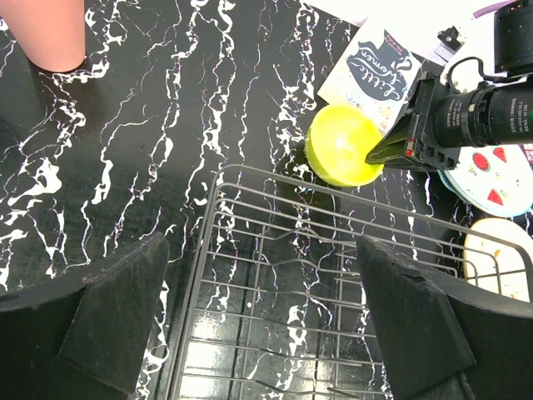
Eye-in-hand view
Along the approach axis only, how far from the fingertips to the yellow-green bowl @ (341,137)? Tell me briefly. 27.0 cm more.
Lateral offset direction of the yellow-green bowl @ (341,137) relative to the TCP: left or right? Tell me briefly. Right, no doubt.
